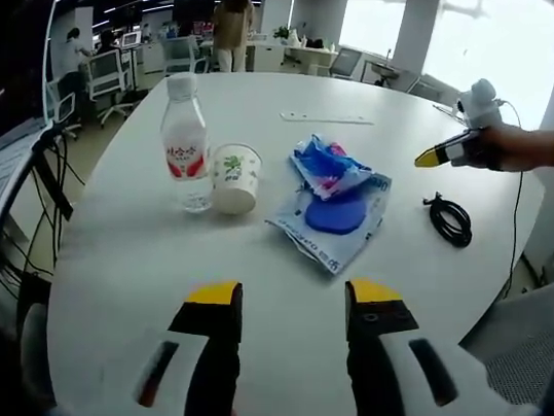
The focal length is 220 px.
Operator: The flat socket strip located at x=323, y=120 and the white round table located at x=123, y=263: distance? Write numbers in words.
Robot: fifty-four centimetres
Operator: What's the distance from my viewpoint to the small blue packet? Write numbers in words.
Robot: thirty-four centimetres
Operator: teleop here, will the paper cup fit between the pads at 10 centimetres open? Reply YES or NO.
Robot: YES
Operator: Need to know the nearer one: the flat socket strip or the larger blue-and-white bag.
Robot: the larger blue-and-white bag
